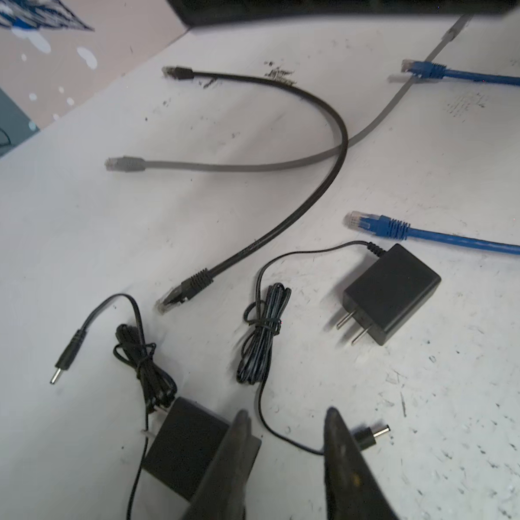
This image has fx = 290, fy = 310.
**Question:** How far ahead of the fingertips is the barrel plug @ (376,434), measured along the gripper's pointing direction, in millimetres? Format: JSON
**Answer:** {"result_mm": 38}

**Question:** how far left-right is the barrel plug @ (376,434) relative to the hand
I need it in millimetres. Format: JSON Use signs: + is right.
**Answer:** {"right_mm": 51}

